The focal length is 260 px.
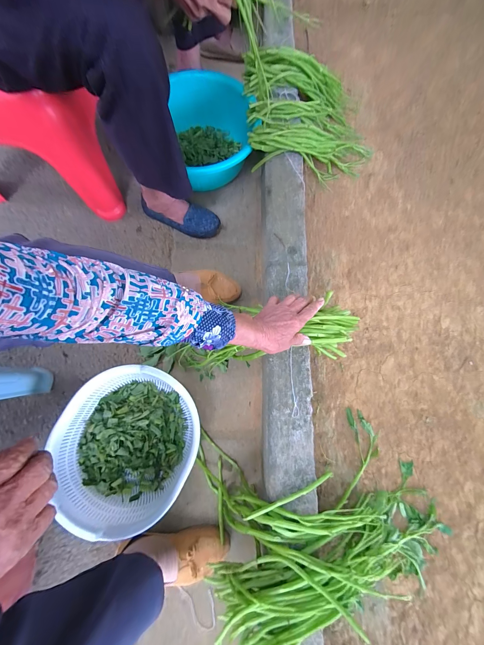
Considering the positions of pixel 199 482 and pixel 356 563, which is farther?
pixel 199 482

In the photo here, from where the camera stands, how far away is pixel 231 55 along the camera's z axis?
0.930 m

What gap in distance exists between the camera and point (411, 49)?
0.903 m

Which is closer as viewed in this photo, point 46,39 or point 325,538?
point 46,39

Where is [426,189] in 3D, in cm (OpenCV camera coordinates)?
(52.0, -37.7, 74.5)

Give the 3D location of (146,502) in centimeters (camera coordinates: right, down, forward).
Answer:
(-20.8, 39.2, 57.5)

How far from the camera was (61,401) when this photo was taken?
63.6cm

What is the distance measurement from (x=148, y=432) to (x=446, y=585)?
670mm

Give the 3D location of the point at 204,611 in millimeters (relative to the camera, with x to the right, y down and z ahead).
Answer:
(-77, 601, 549)

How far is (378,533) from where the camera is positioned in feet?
1.510

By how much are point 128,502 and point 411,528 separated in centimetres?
58.6

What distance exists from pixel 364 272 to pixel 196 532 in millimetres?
713

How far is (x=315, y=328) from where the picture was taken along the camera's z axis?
0.482 meters

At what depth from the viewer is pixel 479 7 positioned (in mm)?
1002

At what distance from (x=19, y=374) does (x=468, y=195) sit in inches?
48.55

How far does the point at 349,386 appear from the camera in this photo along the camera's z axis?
597 millimetres

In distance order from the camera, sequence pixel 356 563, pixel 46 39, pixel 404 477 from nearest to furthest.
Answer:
1. pixel 46 39
2. pixel 356 563
3. pixel 404 477

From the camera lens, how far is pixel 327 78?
72.4cm

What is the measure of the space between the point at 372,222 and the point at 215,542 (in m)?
0.848

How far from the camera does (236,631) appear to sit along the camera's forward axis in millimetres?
428

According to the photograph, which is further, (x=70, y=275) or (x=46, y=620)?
(x=46, y=620)

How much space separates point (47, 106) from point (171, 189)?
27.2 centimetres

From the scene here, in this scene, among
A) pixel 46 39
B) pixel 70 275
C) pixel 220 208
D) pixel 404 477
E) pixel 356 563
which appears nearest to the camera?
pixel 70 275
